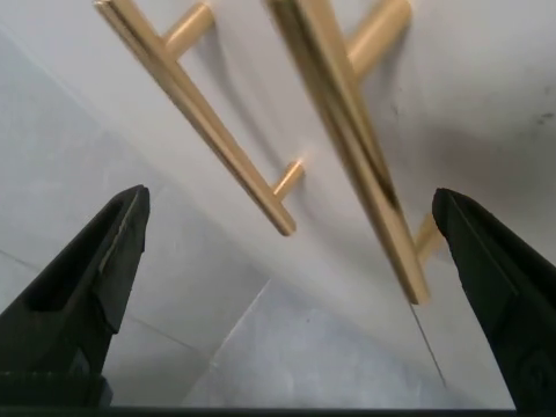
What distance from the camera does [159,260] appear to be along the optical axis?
625mm

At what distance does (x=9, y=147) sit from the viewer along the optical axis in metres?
0.435

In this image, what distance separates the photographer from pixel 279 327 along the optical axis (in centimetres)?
83.7

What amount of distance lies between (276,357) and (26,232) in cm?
53.9

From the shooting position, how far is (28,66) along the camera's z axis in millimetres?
417

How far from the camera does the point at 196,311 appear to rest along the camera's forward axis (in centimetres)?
72.4

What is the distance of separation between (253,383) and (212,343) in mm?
121

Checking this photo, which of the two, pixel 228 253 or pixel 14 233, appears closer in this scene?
pixel 14 233

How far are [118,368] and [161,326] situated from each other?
102 mm

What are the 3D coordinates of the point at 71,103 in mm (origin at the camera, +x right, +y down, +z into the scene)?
(-254, -129, 459)

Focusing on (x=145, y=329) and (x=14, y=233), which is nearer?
(x=14, y=233)

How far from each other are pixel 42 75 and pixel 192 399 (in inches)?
27.39

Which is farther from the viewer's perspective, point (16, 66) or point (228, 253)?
point (228, 253)

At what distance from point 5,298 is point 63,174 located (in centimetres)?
18.4

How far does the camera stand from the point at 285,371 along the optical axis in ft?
2.561

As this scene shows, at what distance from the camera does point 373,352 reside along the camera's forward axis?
71.4 centimetres

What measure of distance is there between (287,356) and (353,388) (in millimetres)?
154

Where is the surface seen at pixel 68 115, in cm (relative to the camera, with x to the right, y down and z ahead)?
(-25.9, -11.5, 46.2)

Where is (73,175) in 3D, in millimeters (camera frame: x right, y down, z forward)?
(-269, -43, 492)

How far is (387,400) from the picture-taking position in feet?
2.172

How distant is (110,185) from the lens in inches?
20.77
